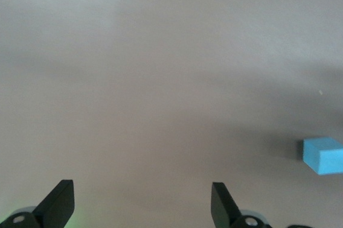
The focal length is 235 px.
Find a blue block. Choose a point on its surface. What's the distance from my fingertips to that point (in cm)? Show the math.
Where the fingertips would meet: at (143, 195), depth ≈ 16.4 cm
Blue block: at (324, 155), depth ≈ 49.4 cm
Forward = object depth - fingertip depth = 49.4 - 16.4 = 33.0 cm
Right of the fingertips ≈ 36.6 cm
Down from the fingertips ≈ 4.1 cm
Distance = sqrt(forward^2 + right^2 + down^2) = sqrt(33.0^2 + 36.6^2 + 4.1^2) = 49.5 cm
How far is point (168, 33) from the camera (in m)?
0.499
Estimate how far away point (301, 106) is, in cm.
52.9
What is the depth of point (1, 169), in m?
0.610
